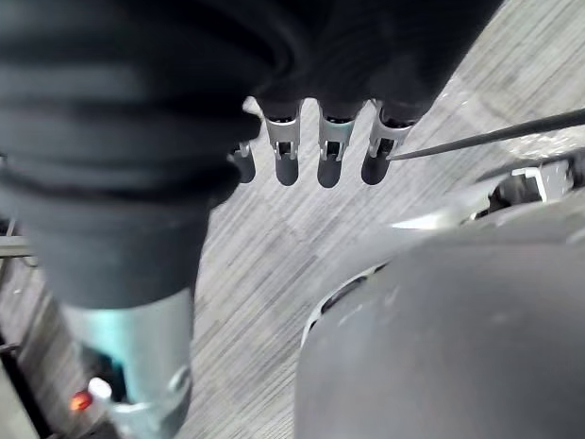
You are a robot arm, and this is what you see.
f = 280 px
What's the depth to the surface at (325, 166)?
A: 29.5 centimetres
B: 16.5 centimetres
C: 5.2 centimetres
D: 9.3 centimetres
B
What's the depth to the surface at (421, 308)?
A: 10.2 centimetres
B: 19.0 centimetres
A
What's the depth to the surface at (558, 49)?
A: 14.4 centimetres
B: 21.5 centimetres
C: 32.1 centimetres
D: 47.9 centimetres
D
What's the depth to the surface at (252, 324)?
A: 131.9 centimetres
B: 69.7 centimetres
B
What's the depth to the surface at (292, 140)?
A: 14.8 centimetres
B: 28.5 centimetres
A
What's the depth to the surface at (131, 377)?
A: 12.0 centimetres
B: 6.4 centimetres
B
